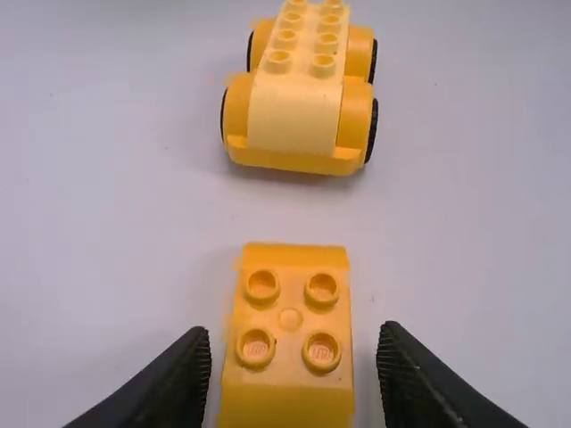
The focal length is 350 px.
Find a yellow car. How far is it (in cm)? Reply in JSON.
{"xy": [302, 111], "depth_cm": 12.0}
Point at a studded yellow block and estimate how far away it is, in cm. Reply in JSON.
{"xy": [288, 363], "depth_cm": 8.0}
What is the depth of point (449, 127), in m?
0.172
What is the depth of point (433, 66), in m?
0.204
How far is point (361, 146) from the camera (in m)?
0.127
